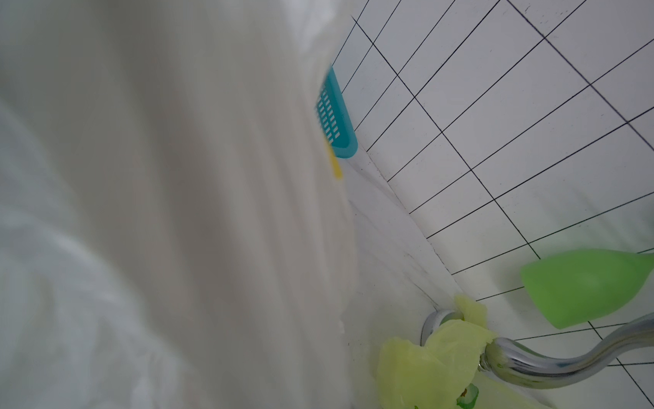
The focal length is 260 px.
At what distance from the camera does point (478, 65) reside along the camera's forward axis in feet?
1.318

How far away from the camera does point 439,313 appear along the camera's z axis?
40.0 centimetres

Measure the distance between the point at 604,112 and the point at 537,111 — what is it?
2.53 inches

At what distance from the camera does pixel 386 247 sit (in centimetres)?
43.6

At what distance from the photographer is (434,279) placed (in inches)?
17.94

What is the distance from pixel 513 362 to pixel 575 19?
0.391m

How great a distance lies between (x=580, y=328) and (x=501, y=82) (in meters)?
0.351

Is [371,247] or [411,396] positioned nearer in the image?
[411,396]

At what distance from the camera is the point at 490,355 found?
1.086 ft

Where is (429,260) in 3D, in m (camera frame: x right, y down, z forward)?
(0.186, 0.096, 0.475)

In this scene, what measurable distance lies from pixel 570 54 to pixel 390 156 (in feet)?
0.905

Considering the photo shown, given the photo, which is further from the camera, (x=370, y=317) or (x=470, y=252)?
(x=470, y=252)

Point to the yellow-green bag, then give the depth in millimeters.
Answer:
[431,366], 256 millimeters

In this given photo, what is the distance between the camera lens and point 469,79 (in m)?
0.414

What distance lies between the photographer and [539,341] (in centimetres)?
42.0

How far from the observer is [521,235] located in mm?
409

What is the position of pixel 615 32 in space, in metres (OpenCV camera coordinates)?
(0.325, -0.180, 0.308)

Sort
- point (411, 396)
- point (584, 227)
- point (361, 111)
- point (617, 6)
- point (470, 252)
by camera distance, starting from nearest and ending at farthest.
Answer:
1. point (411, 396)
2. point (617, 6)
3. point (584, 227)
4. point (470, 252)
5. point (361, 111)
